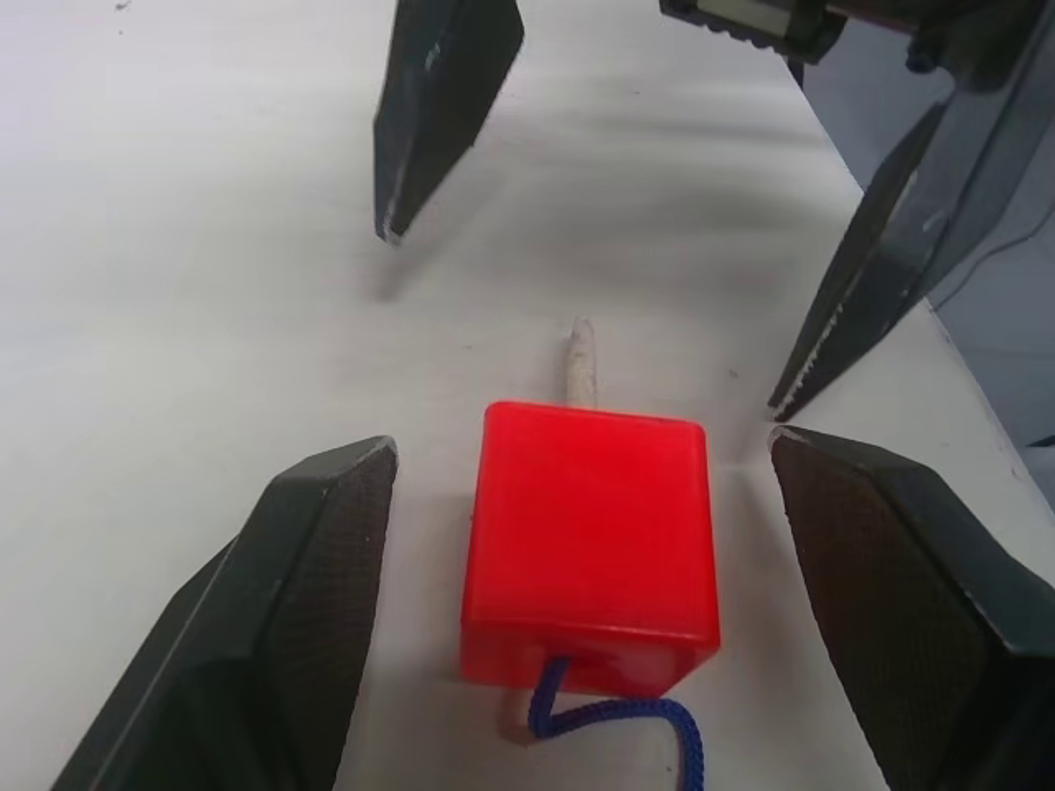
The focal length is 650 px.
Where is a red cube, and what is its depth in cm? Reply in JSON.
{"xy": [590, 551], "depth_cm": 7.7}
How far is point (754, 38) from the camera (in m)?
0.127
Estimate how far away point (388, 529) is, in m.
0.103
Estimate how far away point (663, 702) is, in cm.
8.7
